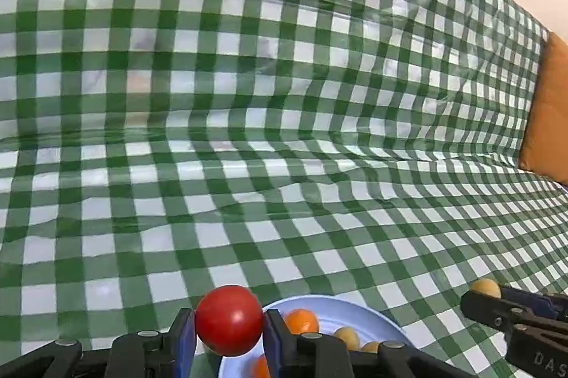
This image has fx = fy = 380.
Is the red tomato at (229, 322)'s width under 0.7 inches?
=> nope
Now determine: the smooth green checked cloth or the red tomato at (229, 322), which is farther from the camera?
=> the smooth green checked cloth
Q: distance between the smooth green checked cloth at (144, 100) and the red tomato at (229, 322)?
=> around 17.0 inches
